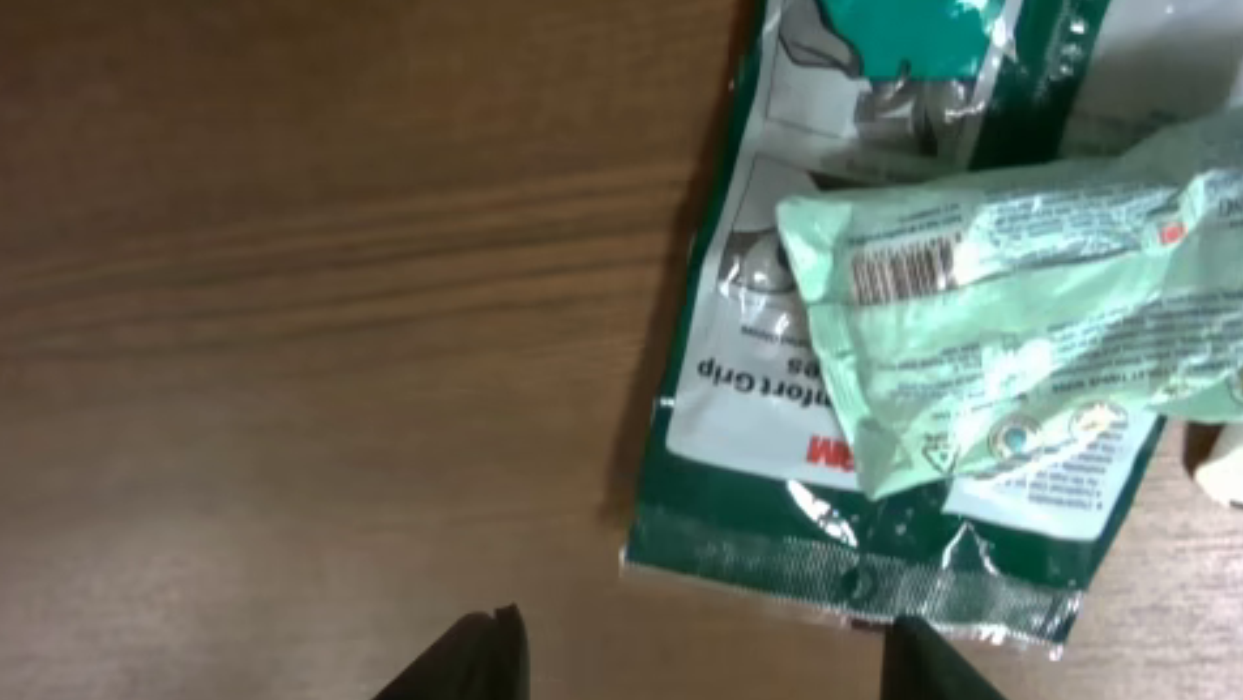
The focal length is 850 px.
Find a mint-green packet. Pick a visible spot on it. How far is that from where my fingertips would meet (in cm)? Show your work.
Where the fingertips would meet: pixel (677, 666), depth ≈ 9.5 cm
Mint-green packet: pixel (1048, 296), depth ≈ 19.2 cm
Forward = object depth − fingertip depth = 19.2 − 9.5 = 9.7 cm
Right of the fingertips ≈ 8.4 cm
Down from the fingertips ≈ -4.8 cm
Total distance = √(forward² + right² + down²) = √(9.7² + 8.4² + (-4.8)²) = 13.7 cm
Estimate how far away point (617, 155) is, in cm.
23.3
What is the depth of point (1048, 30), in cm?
19.7
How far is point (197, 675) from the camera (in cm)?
31.3
